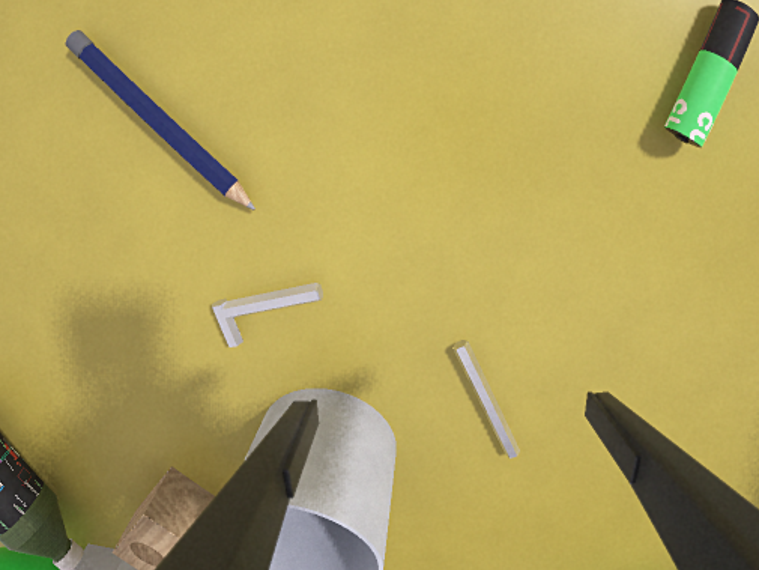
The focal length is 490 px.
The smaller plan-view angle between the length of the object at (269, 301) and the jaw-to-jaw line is 12°.
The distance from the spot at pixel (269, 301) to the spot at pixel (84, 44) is 15.2 cm.
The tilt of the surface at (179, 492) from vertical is 0°.
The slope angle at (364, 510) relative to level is 90°.
